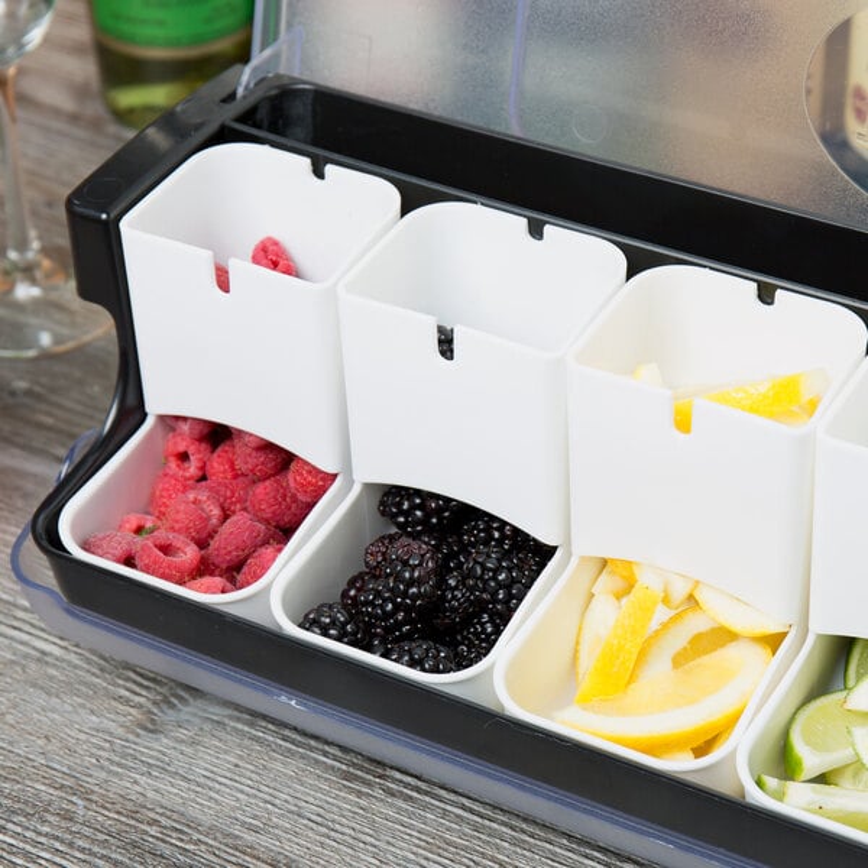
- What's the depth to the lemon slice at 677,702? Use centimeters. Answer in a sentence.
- Along the camera's viewing axis, the lemon slice at 677,702 is 90.4 cm out.
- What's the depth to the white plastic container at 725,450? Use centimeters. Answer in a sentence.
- Along the camera's viewing axis, the white plastic container at 725,450 is 88.0 cm out.
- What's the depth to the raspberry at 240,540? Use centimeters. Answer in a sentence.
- Along the camera's viewing axis, the raspberry at 240,540 is 98.2 cm out.
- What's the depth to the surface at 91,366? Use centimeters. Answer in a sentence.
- Along the camera's viewing axis, the surface at 91,366 is 119.1 cm out.
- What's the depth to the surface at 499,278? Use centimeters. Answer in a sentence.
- Along the camera's viewing axis, the surface at 499,278 is 98.4 cm out.
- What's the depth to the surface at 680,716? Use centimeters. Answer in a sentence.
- Along the camera's viewing axis, the surface at 680,716 is 89.5 cm out.
